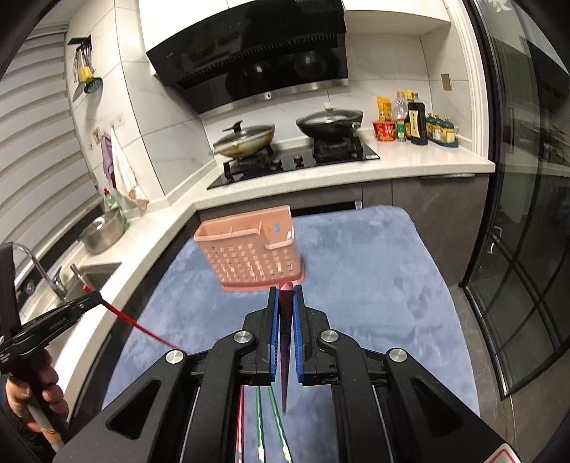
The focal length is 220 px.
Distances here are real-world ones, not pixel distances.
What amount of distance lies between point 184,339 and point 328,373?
420mm

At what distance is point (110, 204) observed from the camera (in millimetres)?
860

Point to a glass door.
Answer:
(516, 249)

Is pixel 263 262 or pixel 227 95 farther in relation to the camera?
pixel 227 95

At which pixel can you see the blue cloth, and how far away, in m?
(356, 285), 0.404 m

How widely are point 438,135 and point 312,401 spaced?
123.8cm

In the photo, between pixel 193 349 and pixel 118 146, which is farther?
pixel 118 146

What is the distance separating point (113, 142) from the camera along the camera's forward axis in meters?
0.70

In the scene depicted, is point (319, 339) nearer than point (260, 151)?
Yes

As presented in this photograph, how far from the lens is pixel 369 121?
110.4cm

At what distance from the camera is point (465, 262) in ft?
2.98

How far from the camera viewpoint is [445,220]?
79.0 centimetres

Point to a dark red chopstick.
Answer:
(285,342)

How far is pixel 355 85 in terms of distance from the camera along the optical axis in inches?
38.80

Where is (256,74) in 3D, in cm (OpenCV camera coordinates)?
(-15.6, -84.5, 89.7)

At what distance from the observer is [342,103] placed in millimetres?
1062

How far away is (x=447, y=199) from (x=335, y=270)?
2.224 feet

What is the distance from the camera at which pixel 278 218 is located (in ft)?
1.38

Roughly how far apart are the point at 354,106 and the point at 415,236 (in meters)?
0.97

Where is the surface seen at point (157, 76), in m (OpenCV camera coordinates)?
(-0.654, -0.832, 0.744)

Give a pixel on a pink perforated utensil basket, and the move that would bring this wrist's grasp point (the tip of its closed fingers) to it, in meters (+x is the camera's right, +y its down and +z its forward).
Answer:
(249, 256), offset (-0.070, -0.004, 0.276)
